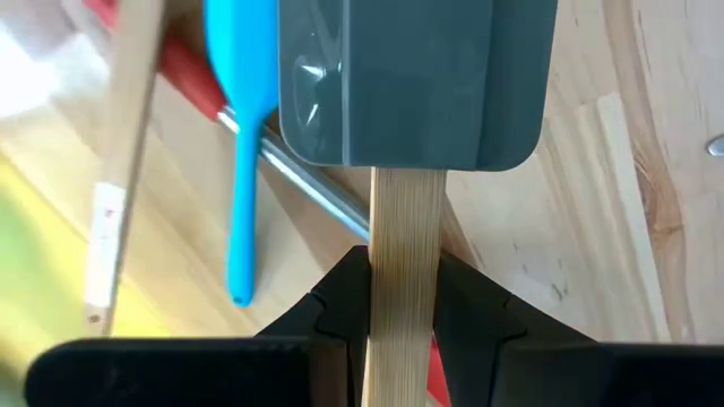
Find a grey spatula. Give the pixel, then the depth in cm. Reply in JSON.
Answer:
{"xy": [413, 78], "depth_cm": 7.8}

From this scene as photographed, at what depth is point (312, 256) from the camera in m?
0.224

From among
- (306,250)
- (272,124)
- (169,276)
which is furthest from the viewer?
(169,276)

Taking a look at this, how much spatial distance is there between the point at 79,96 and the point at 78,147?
0.103 ft

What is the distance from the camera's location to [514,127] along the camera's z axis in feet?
0.273

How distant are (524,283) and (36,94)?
293mm

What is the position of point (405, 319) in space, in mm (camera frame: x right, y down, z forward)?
(10, 29, 93)

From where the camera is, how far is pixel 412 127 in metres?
0.081

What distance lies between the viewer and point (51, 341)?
11.55 inches

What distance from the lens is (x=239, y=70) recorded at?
0.480 feet

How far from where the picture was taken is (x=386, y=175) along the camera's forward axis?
8.7 cm

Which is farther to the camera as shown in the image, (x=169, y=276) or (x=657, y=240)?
(x=169, y=276)

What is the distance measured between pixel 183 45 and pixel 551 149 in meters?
0.180

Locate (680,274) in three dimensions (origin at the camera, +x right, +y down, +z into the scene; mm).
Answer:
(174, 37, 199)

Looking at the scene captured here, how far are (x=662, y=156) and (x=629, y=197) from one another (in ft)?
0.077

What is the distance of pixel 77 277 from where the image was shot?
256 mm

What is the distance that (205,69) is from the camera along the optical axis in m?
0.167

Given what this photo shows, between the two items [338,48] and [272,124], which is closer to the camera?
[338,48]
